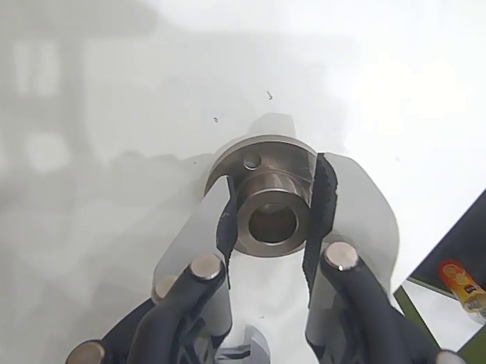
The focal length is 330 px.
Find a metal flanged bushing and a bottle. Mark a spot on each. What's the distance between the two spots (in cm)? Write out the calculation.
Metal flanged bushing: pixel (272, 170), depth ≈ 12.7 cm
Bottle: pixel (472, 297), depth ≈ 71.0 cm
Gap across the image ≈ 50.4 cm
Depth gap = 71.0 - 12.7 = 58.3 cm
Distance = √(gap across the image² + depth gap²) = √(50.4² + 58.3²) = 77.1 cm
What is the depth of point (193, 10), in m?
0.113
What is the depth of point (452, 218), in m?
0.157
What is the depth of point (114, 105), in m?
0.126
